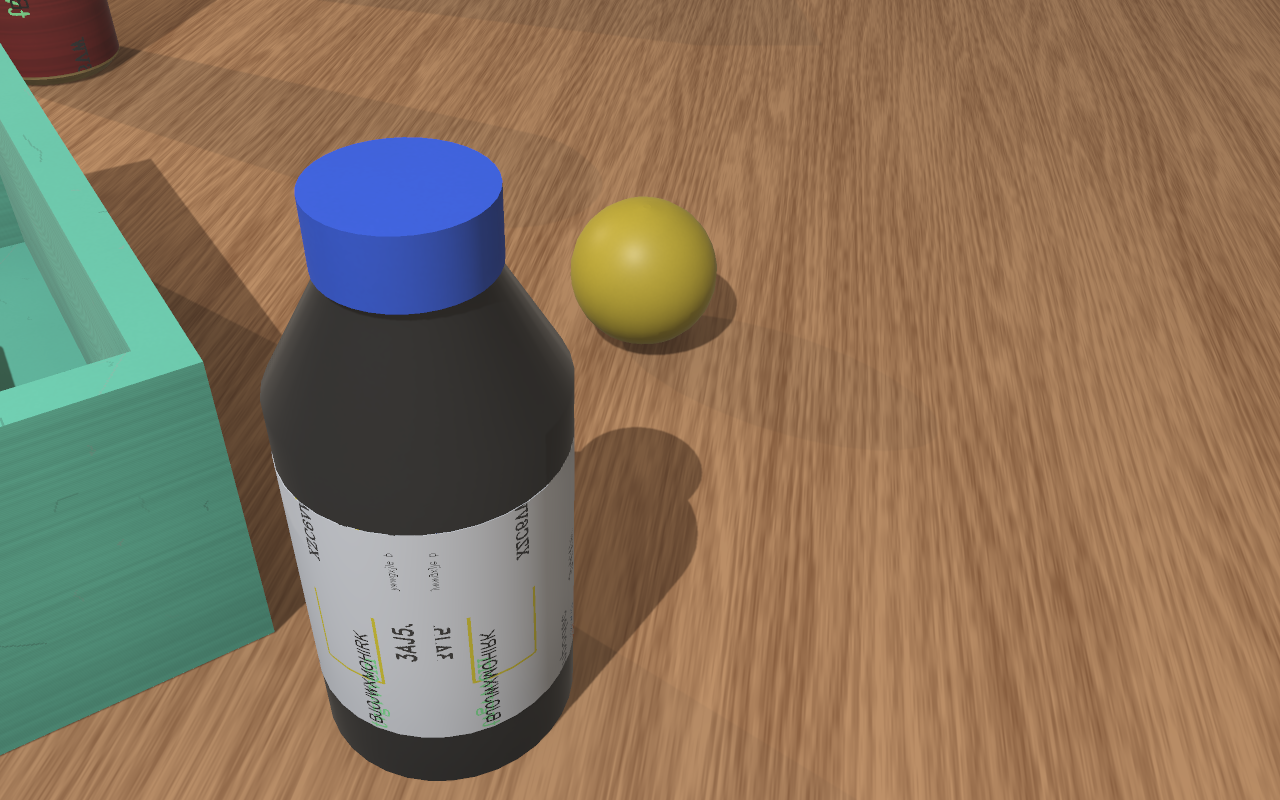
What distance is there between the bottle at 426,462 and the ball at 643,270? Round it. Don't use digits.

six inches

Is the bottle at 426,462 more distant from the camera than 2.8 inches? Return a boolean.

true

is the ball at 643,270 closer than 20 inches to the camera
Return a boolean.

true

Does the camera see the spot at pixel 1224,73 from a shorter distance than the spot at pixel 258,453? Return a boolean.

false

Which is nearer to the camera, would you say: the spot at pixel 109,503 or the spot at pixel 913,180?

the spot at pixel 109,503

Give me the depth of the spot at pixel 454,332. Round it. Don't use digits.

six inches

